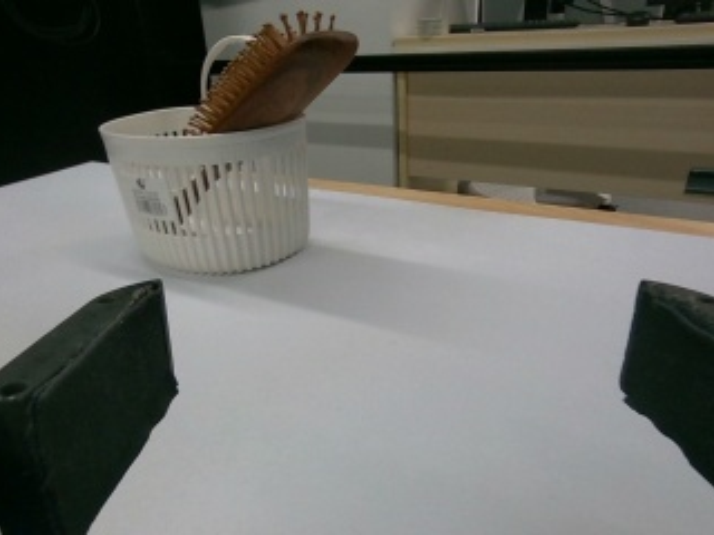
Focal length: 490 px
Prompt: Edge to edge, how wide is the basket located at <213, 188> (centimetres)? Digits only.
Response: 13.1

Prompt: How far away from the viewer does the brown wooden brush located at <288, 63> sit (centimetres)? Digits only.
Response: 26.5

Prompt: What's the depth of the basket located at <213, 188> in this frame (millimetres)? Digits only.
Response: 317

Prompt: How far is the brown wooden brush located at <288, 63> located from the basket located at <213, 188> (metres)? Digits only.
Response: 0.097

